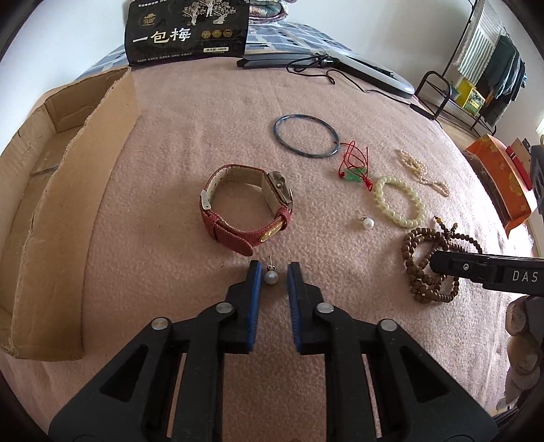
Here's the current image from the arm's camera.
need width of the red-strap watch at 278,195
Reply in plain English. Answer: The red-strap watch at 278,195: about 6.0 cm.
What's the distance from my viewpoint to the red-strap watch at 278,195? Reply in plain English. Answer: Looks like 13.4 cm.
